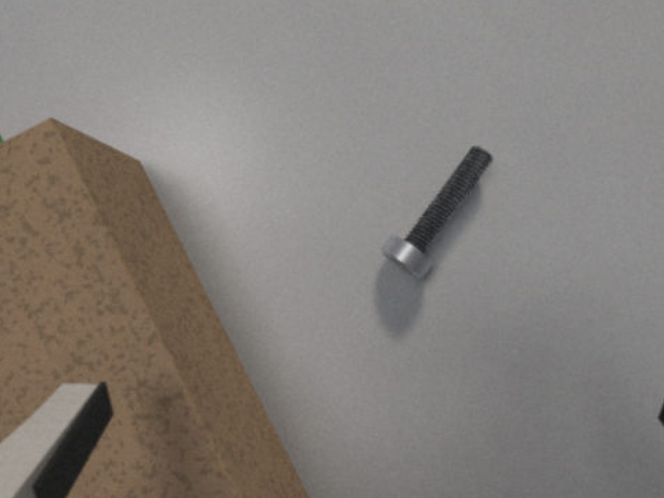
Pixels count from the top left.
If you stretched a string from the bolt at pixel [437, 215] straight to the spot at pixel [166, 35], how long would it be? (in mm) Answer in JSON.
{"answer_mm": 105}
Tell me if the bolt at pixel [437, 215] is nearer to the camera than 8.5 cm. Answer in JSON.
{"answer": false}
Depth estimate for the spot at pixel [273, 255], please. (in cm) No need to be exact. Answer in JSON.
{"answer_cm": 16}
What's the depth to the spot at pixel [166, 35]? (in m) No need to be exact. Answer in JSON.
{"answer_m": 0.16}
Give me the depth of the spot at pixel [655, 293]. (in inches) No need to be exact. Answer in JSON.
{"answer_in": 6}
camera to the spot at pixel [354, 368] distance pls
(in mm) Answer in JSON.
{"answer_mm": 154}
